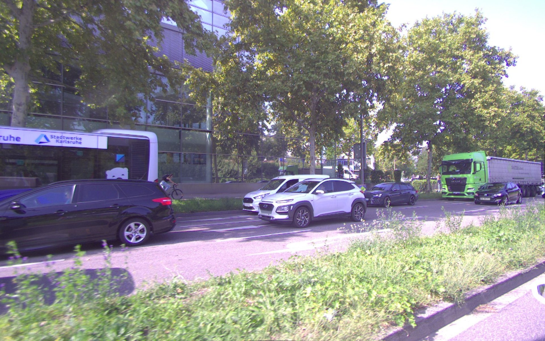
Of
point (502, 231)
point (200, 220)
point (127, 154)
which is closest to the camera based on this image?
point (502, 231)

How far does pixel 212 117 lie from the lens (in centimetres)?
2883

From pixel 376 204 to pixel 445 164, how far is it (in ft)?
36.7

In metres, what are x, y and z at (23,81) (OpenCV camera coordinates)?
(-9.54, -3.32, 10.60)

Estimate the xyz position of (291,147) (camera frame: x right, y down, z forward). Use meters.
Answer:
(2.51, -3.53, 41.84)

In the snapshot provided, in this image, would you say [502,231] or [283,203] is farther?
[283,203]

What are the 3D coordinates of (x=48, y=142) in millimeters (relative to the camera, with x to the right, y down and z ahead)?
(-6183, -801, 7662)

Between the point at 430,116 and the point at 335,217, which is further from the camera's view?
the point at 430,116

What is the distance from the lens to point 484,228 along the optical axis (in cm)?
646

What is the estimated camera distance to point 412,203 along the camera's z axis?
17.7 metres

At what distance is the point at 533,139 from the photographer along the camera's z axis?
107ft

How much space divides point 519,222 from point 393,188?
34.3 ft

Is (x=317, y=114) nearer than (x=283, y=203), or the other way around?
(x=283, y=203)

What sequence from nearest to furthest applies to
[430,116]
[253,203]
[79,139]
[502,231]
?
1. [502,231]
2. [79,139]
3. [253,203]
4. [430,116]

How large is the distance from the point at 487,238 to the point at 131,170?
9411 millimetres

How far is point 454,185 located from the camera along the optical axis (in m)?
22.3

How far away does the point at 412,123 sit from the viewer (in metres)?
21.5

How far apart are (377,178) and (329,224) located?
3048cm

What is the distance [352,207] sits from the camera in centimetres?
1005

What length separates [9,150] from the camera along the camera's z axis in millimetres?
8881

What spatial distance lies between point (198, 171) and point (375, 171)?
23772mm

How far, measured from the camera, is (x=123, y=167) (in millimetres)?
8600

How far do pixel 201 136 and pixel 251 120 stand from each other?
18819 millimetres
